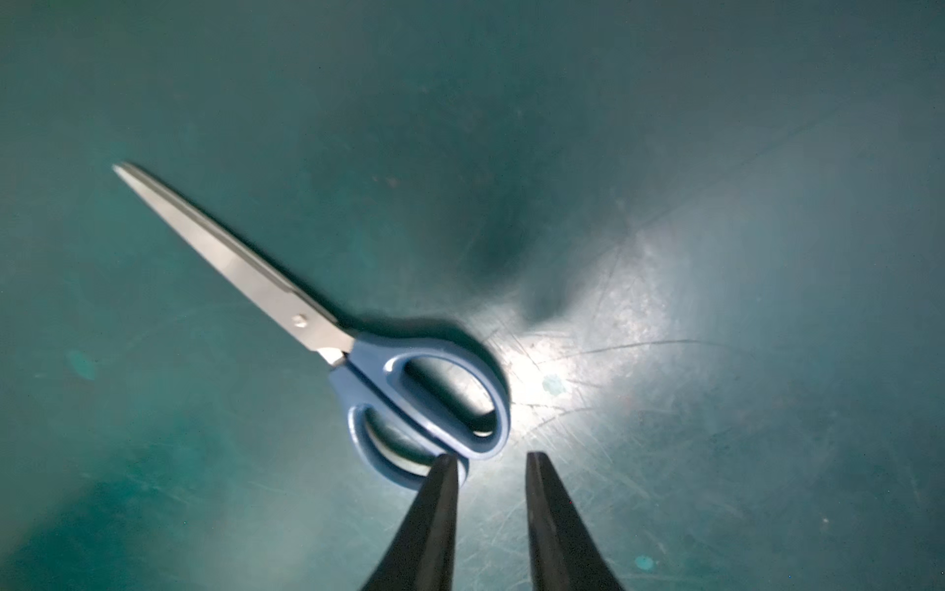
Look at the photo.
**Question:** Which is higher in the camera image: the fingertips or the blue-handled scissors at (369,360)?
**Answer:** The blue-handled scissors at (369,360).

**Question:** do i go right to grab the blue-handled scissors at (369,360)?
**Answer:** No.

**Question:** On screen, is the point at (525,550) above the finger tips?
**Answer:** No.

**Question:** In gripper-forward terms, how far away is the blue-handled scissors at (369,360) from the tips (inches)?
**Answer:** 1.5

